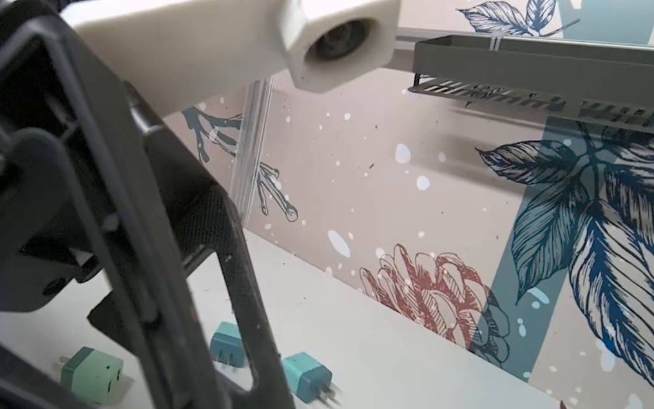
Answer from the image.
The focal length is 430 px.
Please give distance of point (296, 213) from point (345, 132).
1. 20 millimeters
2. 91 millimeters
3. 43 millimeters
4. 194 millimeters
=> 4.
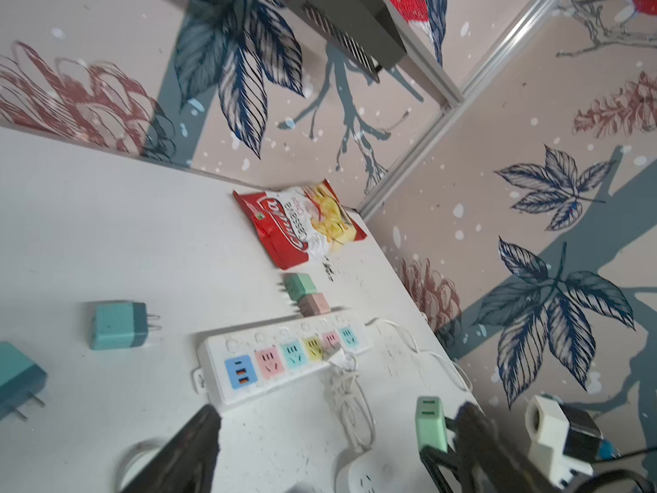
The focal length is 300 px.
Please give distance of point (435, 159) from point (470, 466).
1. 1819 millimeters
2. 3775 millimeters
3. 877 millimeters
=> 3.
